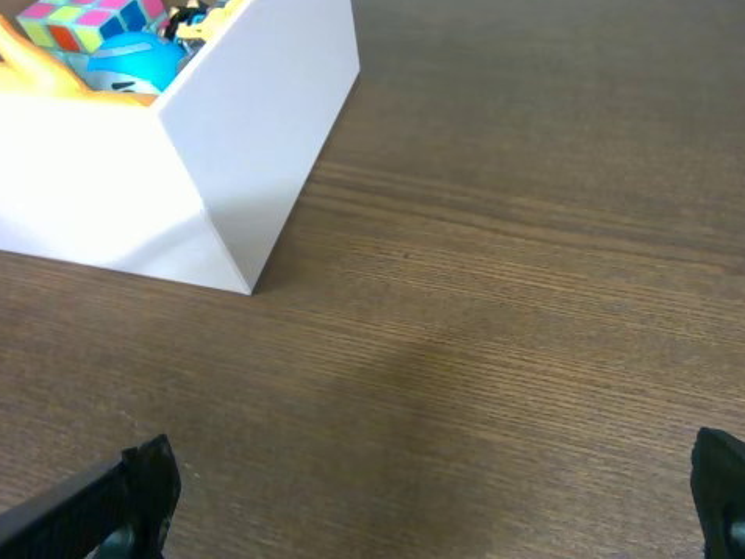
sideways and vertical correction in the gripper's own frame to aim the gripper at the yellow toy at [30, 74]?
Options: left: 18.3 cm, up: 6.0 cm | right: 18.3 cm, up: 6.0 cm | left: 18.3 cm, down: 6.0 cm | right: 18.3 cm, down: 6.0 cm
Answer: left: 18.3 cm, up: 6.0 cm
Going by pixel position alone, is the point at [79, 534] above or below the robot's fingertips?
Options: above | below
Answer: below
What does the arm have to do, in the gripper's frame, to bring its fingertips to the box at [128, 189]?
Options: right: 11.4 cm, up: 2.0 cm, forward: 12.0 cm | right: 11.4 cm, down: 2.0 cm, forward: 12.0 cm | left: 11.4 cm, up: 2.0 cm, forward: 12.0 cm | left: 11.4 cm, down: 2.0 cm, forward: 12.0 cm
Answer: left: 11.4 cm, up: 2.0 cm, forward: 12.0 cm
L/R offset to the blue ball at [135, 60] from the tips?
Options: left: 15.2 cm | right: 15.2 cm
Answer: left: 15.2 cm
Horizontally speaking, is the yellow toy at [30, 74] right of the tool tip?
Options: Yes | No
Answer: No
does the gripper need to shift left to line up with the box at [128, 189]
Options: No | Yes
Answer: Yes
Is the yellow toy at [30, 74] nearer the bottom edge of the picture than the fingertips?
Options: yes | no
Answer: no
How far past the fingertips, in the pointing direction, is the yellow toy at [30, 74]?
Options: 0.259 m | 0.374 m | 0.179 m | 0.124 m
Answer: 0.179 m
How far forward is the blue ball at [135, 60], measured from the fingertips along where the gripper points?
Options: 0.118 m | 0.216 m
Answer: 0.216 m
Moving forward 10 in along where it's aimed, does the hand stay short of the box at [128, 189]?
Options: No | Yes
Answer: No
